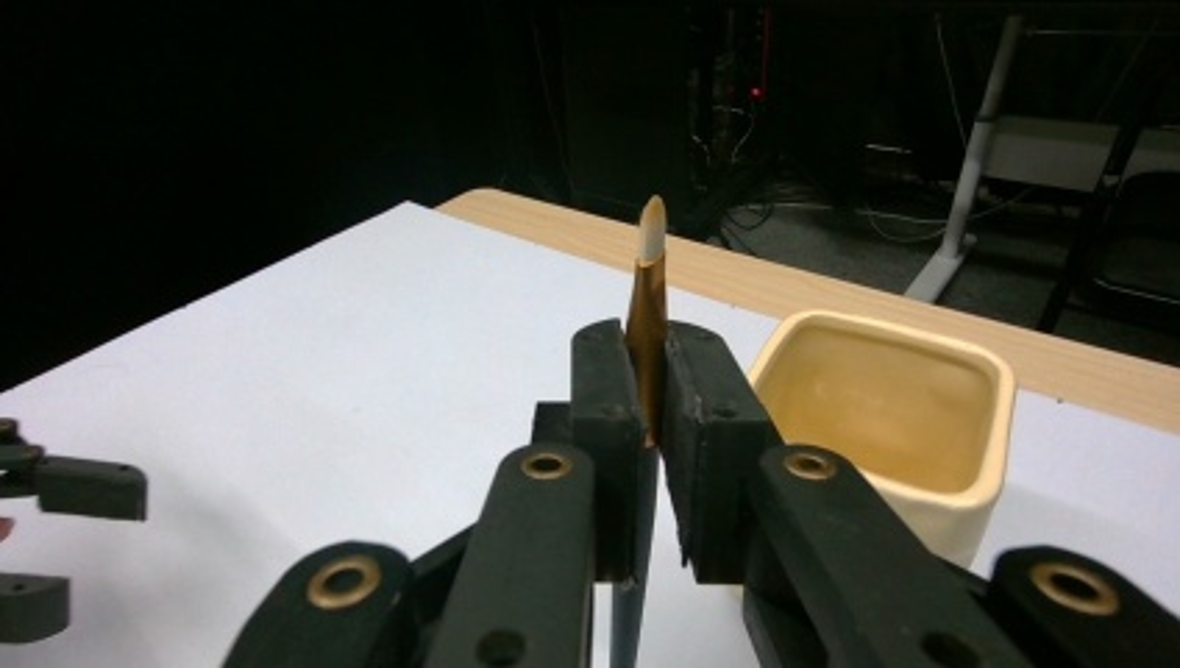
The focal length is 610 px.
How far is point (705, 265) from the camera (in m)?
0.535
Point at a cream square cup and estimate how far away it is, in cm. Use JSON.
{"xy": [894, 404], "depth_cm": 24.6}
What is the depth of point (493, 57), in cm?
142.9
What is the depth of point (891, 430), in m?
0.253
